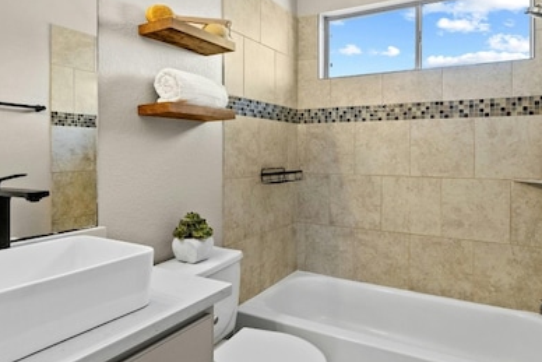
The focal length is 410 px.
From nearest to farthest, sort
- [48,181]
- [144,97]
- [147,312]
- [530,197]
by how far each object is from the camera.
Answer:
1. [147,312]
2. [48,181]
3. [144,97]
4. [530,197]

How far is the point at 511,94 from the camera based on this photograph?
2.29 meters

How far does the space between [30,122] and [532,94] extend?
8.06ft

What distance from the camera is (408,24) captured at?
8.70 feet

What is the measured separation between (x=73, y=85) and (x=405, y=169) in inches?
78.0

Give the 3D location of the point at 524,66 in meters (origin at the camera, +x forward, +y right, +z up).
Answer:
(2.25, 1.44, 0.66)

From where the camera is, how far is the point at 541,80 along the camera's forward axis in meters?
2.21

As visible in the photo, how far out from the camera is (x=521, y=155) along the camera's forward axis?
2.30m

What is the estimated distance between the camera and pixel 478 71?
7.76ft

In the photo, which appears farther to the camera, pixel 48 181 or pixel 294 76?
pixel 294 76

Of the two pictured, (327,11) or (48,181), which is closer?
(48,181)

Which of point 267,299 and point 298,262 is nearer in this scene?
point 267,299

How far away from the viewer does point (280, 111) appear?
9.04 feet

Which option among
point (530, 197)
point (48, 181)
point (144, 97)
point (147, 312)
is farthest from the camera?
point (530, 197)

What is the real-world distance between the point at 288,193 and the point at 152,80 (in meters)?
1.38

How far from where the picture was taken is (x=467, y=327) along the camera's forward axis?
2.42 meters

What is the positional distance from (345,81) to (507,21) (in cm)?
103

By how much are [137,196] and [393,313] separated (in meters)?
1.77

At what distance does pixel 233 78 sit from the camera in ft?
7.57

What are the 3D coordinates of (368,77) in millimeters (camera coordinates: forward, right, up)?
(2700, 658, 705)

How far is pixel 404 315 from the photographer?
102 inches

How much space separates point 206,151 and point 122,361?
4.31ft

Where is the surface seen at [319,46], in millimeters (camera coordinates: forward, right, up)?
(2868, 350, 974)
